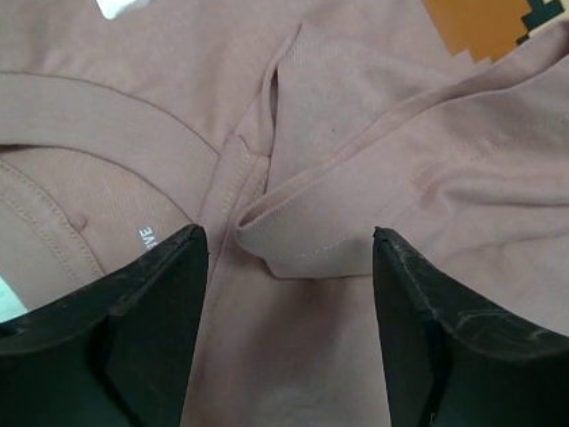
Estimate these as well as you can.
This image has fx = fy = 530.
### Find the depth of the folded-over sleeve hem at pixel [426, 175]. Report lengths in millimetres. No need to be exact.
Approx. 190 mm.

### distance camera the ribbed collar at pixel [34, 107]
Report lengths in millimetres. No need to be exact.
Approx. 171 mm.

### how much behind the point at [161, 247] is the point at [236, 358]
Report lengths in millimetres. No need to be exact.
Approx. 55 mm.

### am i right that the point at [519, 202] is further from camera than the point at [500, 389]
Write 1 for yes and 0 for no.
1

